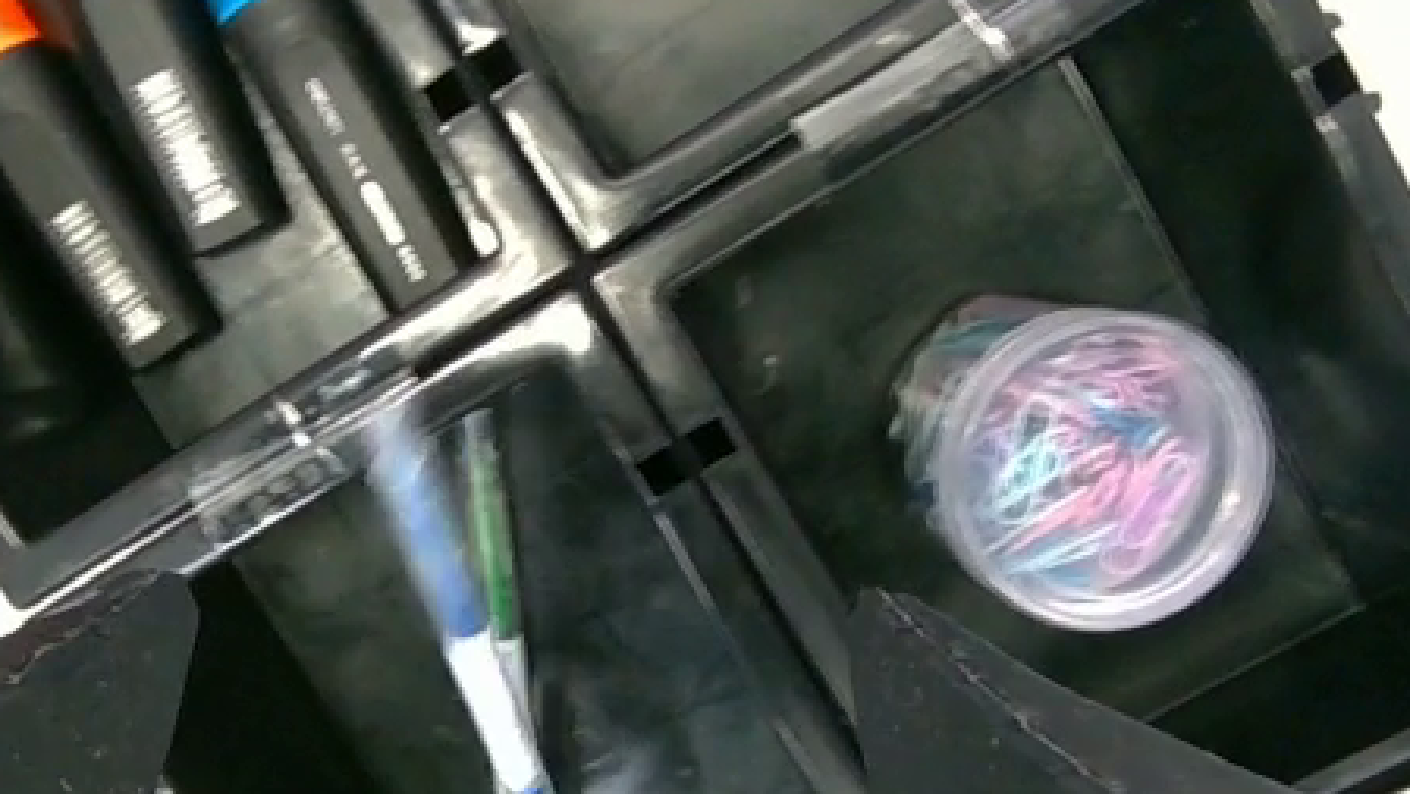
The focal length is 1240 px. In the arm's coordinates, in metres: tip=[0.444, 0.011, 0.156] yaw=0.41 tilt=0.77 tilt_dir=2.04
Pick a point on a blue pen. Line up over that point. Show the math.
Blue pen: pixel (406, 478)
Going straight down, the gripper lands at: (575, 476)
Error right in the picture: about -0.025 m
Error up in the picture: about 0.008 m
Picture right, in the arm's axes = (cos(yaw), sin(yaw)) = (cos(0.41), sin(0.41)) = (0.917, 0.399)
Picture up, in the arm's axes = (-sin(yaw), cos(yaw)) = (-0.399, 0.917)
Move = error right * picture right + error up * picture up = -0.025 * (0.917, 0.399) + 0.008 * (-0.399, 0.917) = (-0.026, -0.003) m
Goal = tip + move = (0.444, 0.011) + (-0.026, -0.003) = (0.418, 0.008) m
Length of the move = sqrt((-0.026)^2 + (-0.003)^2) = 0.026 m
Lined up to begin with (within 0.02 m)? 0.026 >= 0.02, so no
